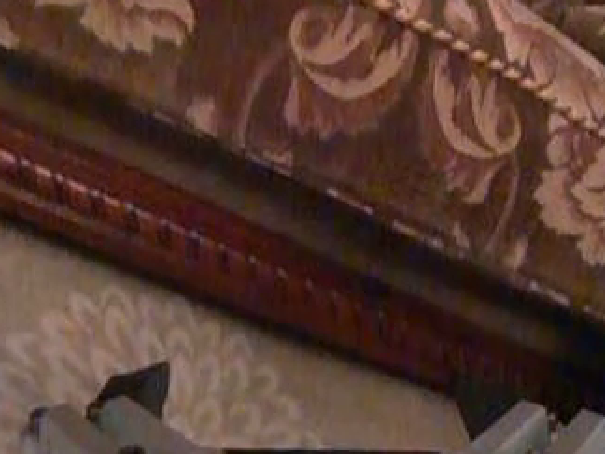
pixel (196, 212) depth from viewpoint:
72.8 cm
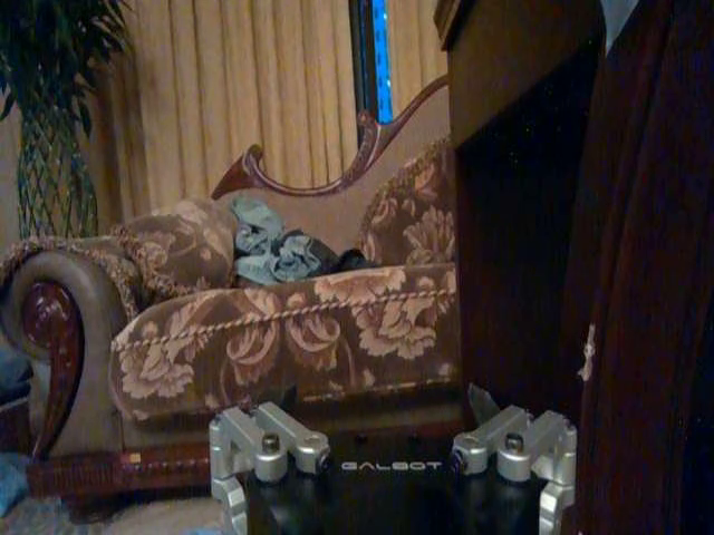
pixel (49, 453) depth from viewpoint:
100.7 cm
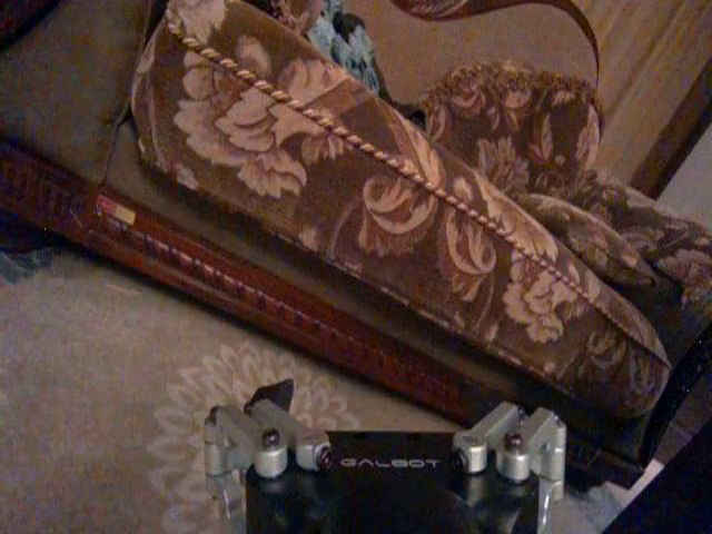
pixel (575, 48) depth from viewpoint:
158.9 cm
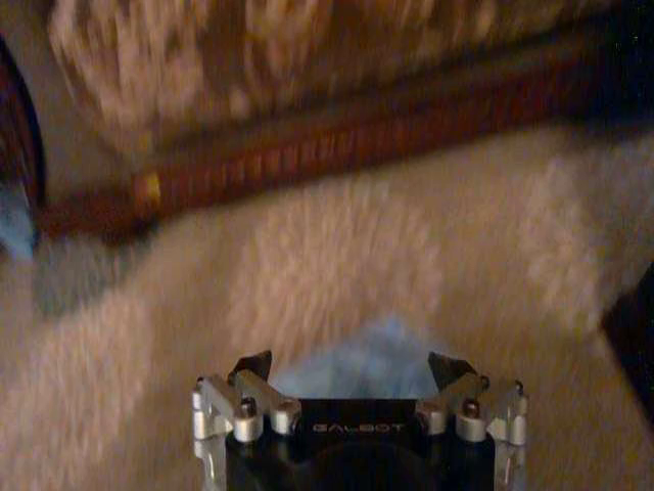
pixel (321, 269) depth from viewpoint:
69.8 cm
